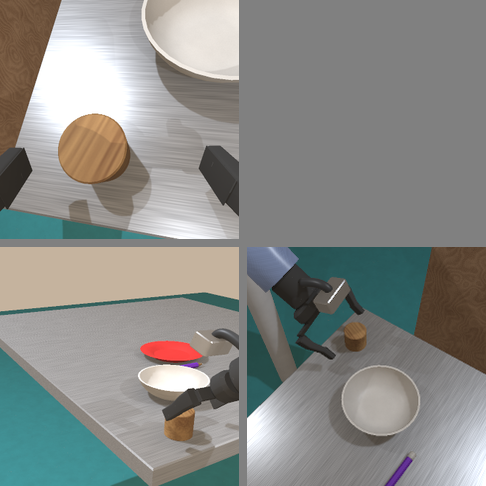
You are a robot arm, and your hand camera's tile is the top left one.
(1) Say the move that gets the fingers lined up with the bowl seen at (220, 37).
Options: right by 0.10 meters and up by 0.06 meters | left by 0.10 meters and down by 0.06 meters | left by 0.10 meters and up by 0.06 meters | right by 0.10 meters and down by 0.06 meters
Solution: right by 0.10 meters and up by 0.06 meters
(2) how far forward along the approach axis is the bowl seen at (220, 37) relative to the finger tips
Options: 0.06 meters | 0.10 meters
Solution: 0.10 meters
